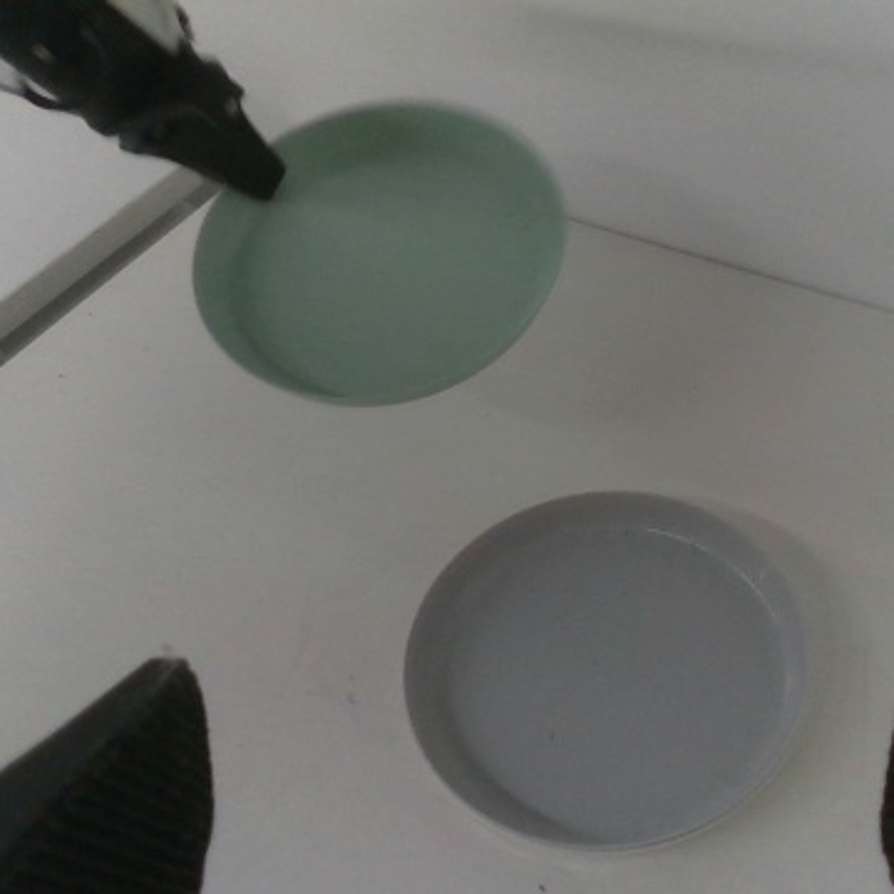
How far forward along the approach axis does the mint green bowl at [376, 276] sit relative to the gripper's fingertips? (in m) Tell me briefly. 0.433m forward.
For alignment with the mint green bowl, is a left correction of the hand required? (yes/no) yes
